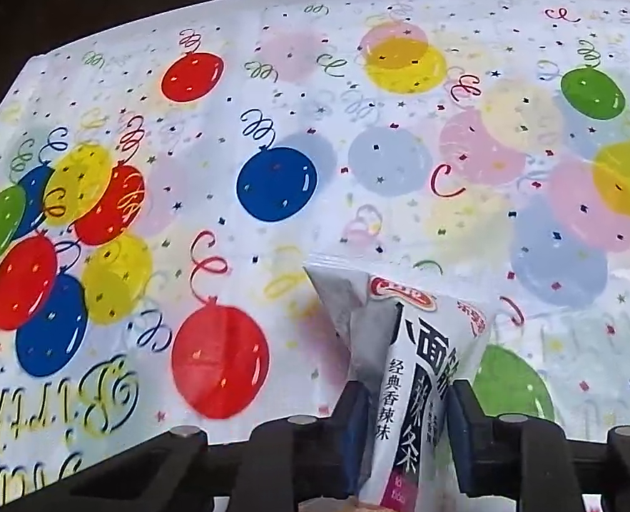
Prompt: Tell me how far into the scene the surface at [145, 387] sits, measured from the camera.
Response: 201 millimeters

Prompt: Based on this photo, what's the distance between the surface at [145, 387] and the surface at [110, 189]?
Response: 114 millimeters

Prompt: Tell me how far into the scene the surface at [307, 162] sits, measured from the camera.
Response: 255 millimeters

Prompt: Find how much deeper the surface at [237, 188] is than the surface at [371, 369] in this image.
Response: 111 millimeters

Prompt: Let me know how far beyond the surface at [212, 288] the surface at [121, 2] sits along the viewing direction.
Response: 1711 millimeters

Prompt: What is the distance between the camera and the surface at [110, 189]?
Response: 266 millimeters

